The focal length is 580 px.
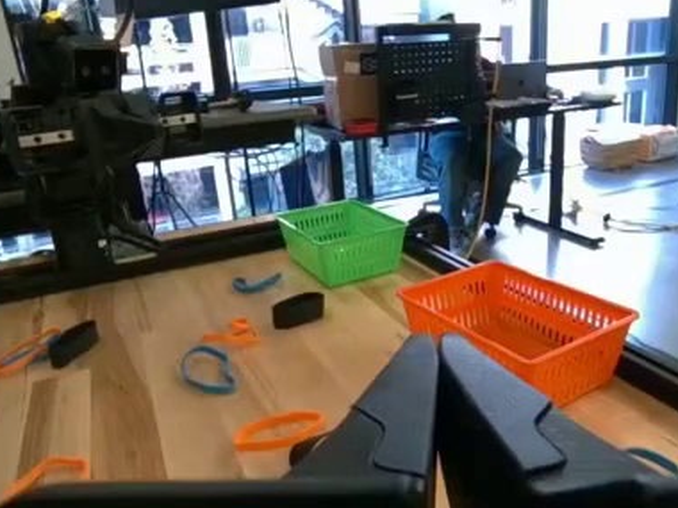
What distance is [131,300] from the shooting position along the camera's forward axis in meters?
0.66

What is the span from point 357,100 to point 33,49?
1.97m

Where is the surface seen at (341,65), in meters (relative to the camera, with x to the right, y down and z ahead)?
(0.016, -0.774, 2.384)

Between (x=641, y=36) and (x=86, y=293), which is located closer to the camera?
(x=86, y=293)

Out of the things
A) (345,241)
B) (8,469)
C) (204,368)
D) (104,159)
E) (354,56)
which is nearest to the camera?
(8,469)

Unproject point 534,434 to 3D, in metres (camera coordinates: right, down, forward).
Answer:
(0.023, 0.021, 0.065)

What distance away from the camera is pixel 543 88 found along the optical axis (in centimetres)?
281.6

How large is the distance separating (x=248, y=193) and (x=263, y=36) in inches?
36.60

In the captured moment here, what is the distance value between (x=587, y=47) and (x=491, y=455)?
4.74m

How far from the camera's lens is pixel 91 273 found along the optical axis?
713 millimetres

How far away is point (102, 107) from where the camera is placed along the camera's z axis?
53.3cm

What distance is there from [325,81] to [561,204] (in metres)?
1.72

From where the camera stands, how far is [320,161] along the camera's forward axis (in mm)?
3398

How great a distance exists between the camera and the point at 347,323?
0.55 m

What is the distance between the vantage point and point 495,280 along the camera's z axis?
1.630ft

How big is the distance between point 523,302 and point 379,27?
82.17 inches

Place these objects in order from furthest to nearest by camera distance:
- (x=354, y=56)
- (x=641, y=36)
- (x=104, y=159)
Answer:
(x=641, y=36) → (x=354, y=56) → (x=104, y=159)

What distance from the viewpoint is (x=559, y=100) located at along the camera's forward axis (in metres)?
2.90

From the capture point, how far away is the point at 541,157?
3.81 metres

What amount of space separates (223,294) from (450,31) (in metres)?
2.13

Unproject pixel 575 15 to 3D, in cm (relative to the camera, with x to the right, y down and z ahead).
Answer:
(170.6, -172.4, 404.9)

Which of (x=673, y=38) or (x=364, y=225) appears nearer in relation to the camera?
(x=364, y=225)

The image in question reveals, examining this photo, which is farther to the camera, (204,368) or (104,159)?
(104,159)
